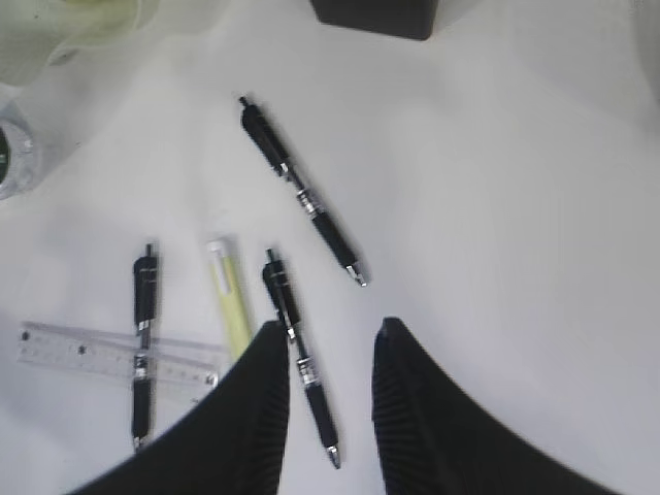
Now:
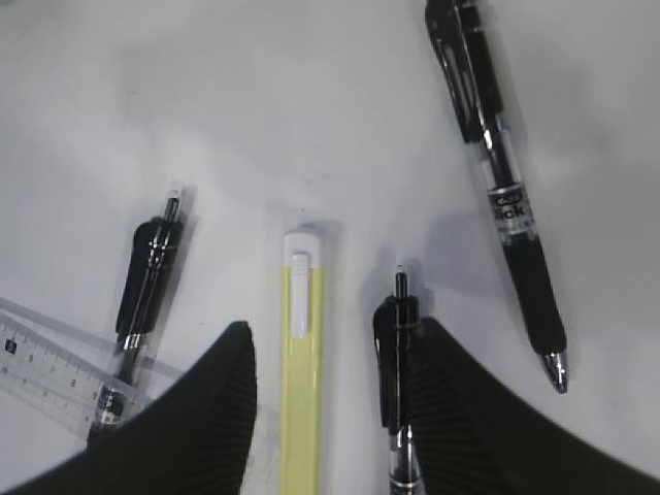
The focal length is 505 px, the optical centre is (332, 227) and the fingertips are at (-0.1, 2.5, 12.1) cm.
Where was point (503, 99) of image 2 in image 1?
[289, 152]
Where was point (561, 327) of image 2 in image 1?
[349, 250]
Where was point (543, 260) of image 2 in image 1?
[330, 220]
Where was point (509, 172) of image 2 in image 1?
[302, 184]
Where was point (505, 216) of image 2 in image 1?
[305, 204]
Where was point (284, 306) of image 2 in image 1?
[214, 279]
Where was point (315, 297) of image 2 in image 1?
[228, 271]
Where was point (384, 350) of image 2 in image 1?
[270, 289]
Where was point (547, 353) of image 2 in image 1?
[346, 267]
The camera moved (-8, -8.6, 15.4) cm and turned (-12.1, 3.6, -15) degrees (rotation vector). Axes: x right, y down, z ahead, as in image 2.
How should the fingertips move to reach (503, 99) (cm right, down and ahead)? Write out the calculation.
In image 1: (289, 152)
Lens distortion: small
Corrected for the turn = (289, 152) rotated by (12.1, -3.6, 15) degrees = (290, 24)
Shift in x = 290 - 503 = -213 px
Pixels from centre = 290 - 332 = -42 px
Depth = (focal length * move right - pixels from centre * move ahead) / shift = (505 * (-8) - (-42) * 15.4) / (-213) = (-4040 - (-646.8)) / (-213) = -3393.2 / (-213) = 15.9 cm
Right of the camera = (x - centre x) * depth / focal length = (503 - 332) * 15.9 / 505 = 5.4 cm
Down from the camera = (y - centre y) * depth / focal length = (99 - 227) * 15.9 / 505 = -4.0 cm
From the fingertips = (right, down, depth) - fingertips = (5.4, -4.0, 15.9) - (-0.1, 2.5, 12.1) = (5.5, -6.5, 3.8) cm
Between the fingers? no
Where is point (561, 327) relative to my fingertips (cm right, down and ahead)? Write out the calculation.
In image 1: (349, 250)
Lens distortion: small
Corrected for the turn = (349, 250) rotated by (12.1, -3.6, 15) degrees = (325, 143)
Shift in x = 325 - 561 = -236 px
Pixels from centre = 325 - 332 = -7 px
Depth = (focal length * move right - pixels from centre * move ahead) / shift = (505 * (-8) - (-7) * 15.4) / (-236) = (-4040 - (-107.8)) / (-236) = -3932.2 / (-236) = 16.7 cm
Right of the camera = (x - centre x) * depth / focal length = (561 - 332) * 16.7 / 505 = 7.6 cm
Down from the camera = (y - centre y) * depth / focal length = (327 - 227) * 16.7 / 505 = 3.3 cm
From the fingertips = (right, down, depth) - fingertips = (7.6, 3.3, 16.7) - (-0.1, 2.5, 12.1) = (7.7, 0.8, 4.6) cm
Between the fingers? no
